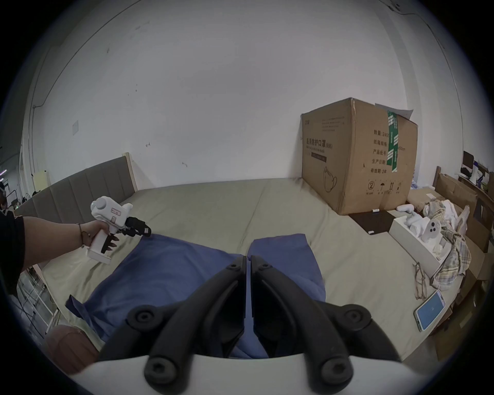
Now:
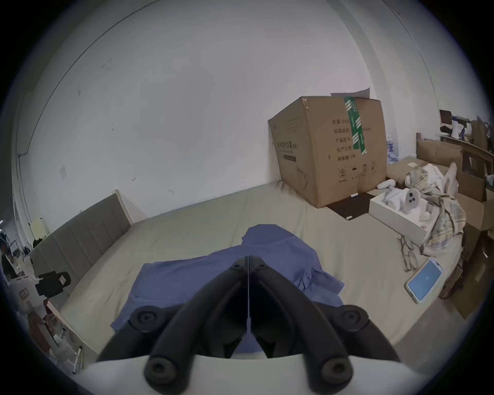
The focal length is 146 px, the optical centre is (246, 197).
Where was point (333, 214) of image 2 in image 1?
[355, 225]
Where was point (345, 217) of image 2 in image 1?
[367, 231]
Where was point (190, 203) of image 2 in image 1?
[201, 181]
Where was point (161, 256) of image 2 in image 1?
[163, 231]
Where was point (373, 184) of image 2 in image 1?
[394, 204]
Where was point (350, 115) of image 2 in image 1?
[390, 130]
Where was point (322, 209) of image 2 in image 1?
[344, 217]
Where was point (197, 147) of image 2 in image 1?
[223, 124]
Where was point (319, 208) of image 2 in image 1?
[341, 216]
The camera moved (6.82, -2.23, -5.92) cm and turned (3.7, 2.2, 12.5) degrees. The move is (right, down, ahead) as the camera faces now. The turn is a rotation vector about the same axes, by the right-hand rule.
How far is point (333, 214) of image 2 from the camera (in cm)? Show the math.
In image 1: (355, 225)
Lens distortion: too large to triangulate
Depth by eye ≈ 54.7 cm
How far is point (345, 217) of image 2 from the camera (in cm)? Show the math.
In image 1: (367, 231)
Lens distortion: too large to triangulate
Depth by eye ≈ 49.7 cm
